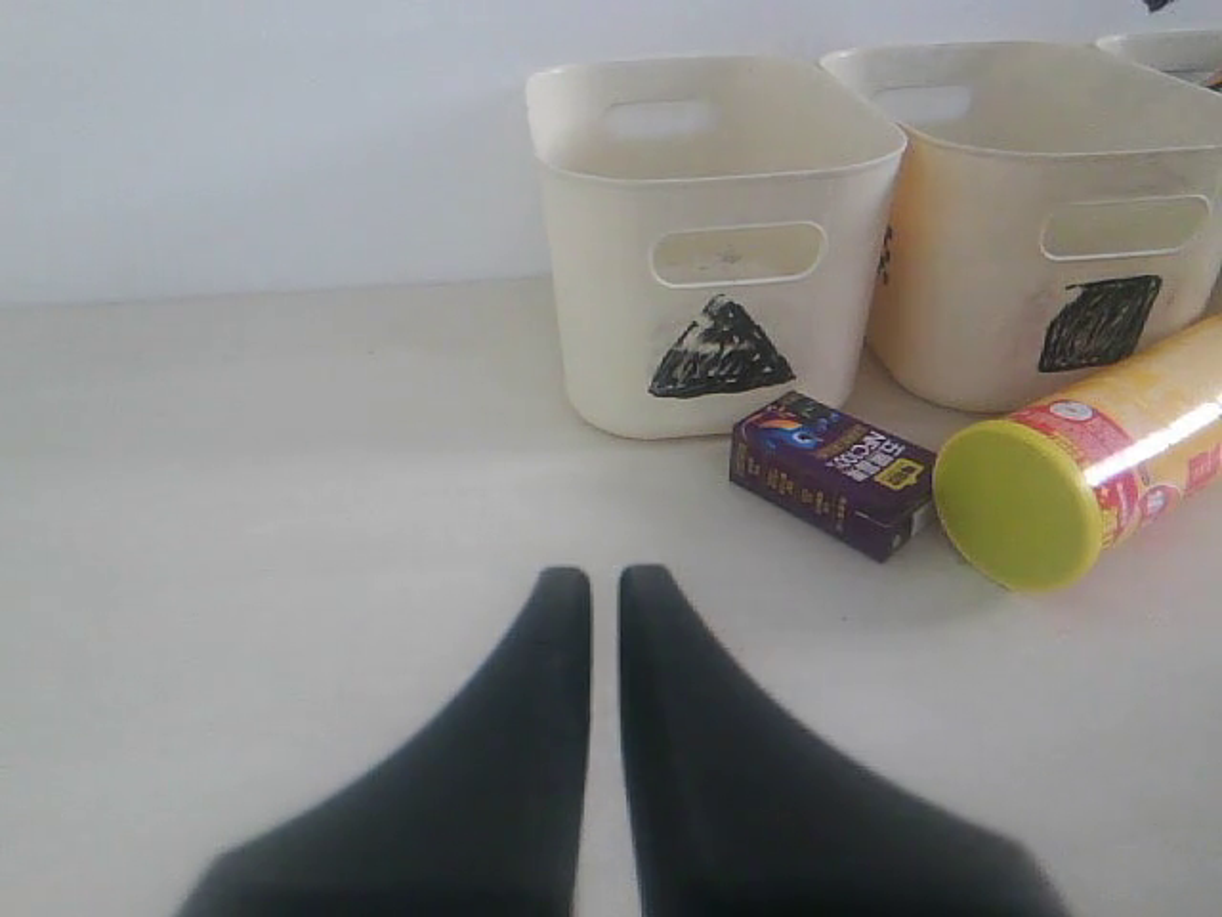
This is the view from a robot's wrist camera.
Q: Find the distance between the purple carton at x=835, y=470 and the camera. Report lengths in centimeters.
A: Maybe 40 centimeters.
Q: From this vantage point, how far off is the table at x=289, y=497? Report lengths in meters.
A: Somewhere near 0.45 meters.
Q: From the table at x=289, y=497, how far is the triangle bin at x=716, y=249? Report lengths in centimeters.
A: About 24 centimeters apart.
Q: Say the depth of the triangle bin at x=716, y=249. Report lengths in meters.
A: I'd estimate 0.47 meters.
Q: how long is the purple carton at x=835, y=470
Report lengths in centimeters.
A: It comes to about 9 centimeters.
